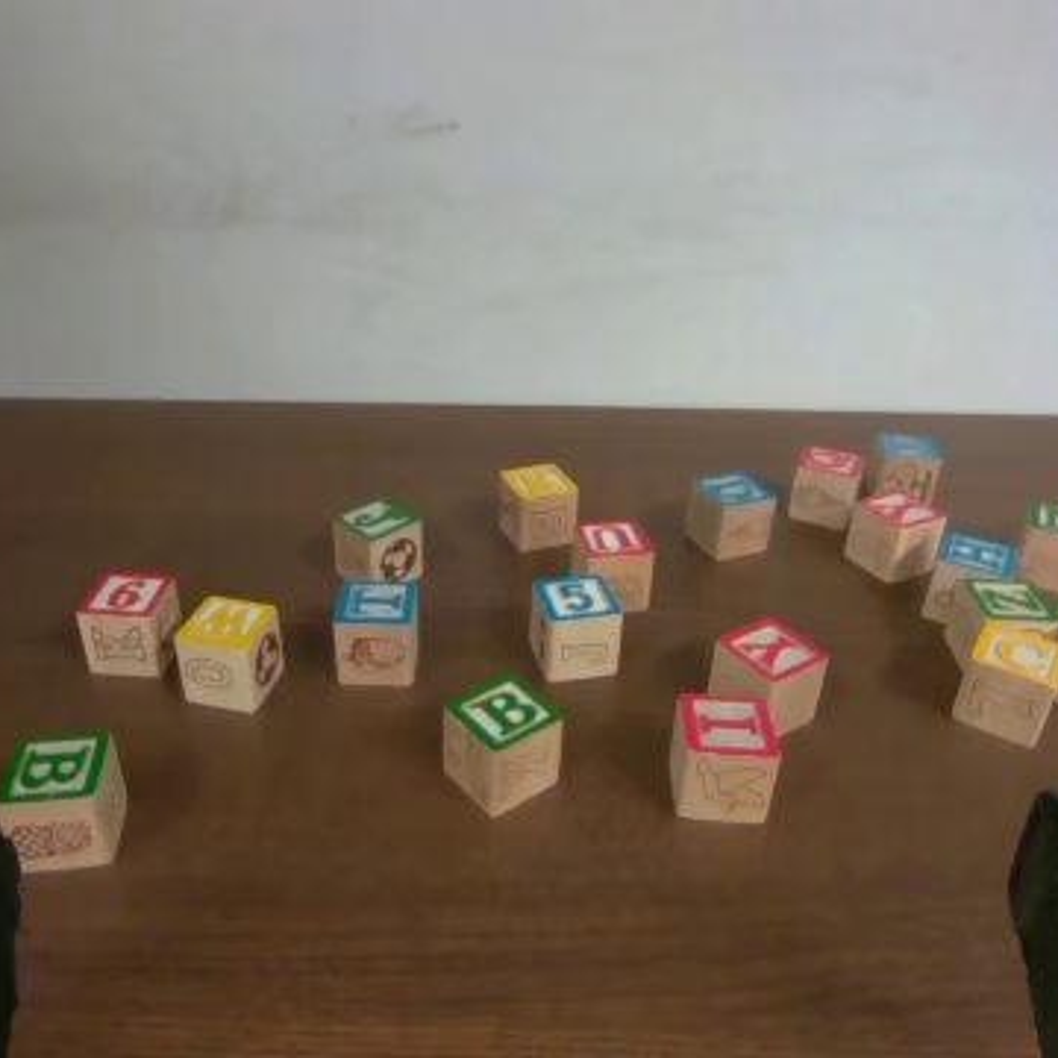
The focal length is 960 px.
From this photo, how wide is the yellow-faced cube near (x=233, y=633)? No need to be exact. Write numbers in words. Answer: Four centimetres
